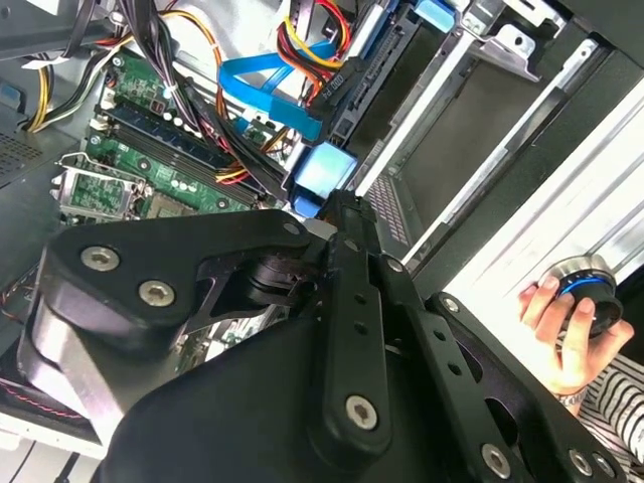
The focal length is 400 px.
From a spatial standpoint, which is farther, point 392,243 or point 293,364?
point 392,243

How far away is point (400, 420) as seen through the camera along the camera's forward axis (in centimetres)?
7.4

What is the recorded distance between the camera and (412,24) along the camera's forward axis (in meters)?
0.168

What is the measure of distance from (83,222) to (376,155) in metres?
0.309

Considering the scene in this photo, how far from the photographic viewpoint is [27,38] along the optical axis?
8.00 inches

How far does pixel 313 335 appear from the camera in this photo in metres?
0.084

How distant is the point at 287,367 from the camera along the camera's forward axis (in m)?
0.073

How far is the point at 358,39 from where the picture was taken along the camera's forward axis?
178mm

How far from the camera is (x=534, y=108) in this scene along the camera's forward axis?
0.557 ft

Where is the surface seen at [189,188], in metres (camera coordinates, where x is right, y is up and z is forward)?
(-0.118, 0.046, 0.361)

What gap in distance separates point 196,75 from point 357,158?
0.628ft

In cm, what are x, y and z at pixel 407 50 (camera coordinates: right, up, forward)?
(3.8, 8.3, 17.5)

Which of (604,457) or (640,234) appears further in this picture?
(640,234)

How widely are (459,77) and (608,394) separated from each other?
1.930ft

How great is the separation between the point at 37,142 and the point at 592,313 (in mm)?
504

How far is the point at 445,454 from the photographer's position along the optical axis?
6.8 centimetres

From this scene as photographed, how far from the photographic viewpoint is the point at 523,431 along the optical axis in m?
0.090

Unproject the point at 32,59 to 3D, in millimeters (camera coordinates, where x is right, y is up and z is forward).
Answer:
(-163, 102, 223)

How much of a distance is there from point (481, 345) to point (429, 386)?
0.033m

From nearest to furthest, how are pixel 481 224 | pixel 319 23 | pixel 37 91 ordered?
pixel 481 224
pixel 319 23
pixel 37 91

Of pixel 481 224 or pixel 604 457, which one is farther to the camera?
pixel 481 224

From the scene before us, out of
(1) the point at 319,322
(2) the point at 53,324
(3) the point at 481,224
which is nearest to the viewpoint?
(2) the point at 53,324
